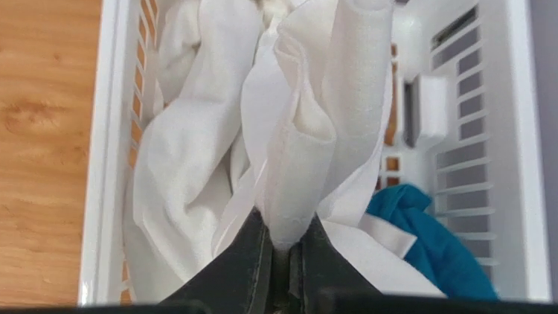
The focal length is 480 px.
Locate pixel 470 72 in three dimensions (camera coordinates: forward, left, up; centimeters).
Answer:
(41.6, -16.7, 7.4)

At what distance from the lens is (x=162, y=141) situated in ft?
1.074

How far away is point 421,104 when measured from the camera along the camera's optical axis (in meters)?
0.441

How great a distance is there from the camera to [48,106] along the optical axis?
439 millimetres

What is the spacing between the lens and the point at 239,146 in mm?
354

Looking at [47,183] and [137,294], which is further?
[47,183]

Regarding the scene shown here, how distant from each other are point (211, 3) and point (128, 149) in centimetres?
13.5

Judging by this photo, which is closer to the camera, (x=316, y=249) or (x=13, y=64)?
(x=316, y=249)

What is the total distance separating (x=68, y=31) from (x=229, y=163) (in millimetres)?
226

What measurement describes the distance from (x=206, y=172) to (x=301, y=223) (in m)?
0.226

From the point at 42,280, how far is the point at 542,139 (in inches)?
17.34

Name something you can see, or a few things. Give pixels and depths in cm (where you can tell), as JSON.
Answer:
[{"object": "white t-shirt", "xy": [307, 115]}, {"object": "teal t-shirt", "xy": [437, 239], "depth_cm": 40.9}, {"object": "white basket", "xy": [103, 115], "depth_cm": 29.9}]

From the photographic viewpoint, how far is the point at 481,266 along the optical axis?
386 mm

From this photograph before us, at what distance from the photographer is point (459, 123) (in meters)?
0.425

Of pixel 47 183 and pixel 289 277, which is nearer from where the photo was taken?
pixel 289 277

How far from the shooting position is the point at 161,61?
38.5cm

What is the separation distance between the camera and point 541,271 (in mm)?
340

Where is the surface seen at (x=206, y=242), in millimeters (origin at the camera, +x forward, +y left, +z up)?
(330, 50, -59)
